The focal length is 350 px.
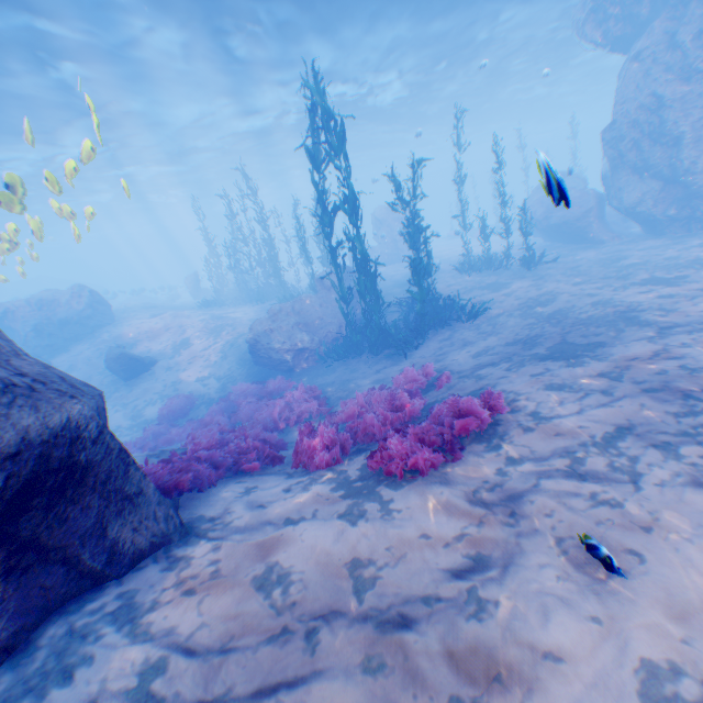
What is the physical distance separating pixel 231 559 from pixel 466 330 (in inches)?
377

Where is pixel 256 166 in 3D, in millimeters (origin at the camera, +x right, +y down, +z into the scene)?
(-11201, -21819, 41438)

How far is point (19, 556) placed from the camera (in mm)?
2934

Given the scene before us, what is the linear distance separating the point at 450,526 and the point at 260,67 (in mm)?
24646

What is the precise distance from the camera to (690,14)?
13.6 m

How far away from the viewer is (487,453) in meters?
4.72

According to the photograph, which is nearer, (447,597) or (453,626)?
(453,626)

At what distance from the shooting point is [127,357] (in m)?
15.9

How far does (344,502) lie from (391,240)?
27533 millimetres

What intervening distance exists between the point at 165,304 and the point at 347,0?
23.0 m

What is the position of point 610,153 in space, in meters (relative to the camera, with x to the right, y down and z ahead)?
(11.87, -9.10, 16.12)

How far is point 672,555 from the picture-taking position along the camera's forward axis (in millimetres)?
2926

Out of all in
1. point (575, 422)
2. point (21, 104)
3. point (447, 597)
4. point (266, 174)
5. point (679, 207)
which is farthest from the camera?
point (266, 174)

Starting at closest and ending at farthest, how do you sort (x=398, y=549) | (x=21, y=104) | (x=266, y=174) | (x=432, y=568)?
(x=432, y=568)
(x=398, y=549)
(x=21, y=104)
(x=266, y=174)

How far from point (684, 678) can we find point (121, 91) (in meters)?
27.4

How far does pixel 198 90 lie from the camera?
2069 cm

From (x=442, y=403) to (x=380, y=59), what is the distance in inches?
984

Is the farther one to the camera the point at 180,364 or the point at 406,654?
the point at 180,364

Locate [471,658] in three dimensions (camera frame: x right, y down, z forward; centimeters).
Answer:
(87, 222, 255)

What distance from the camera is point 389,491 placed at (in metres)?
4.37

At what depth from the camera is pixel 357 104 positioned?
28766 millimetres

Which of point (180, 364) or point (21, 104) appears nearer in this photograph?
point (180, 364)

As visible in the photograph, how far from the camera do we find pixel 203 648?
2857mm
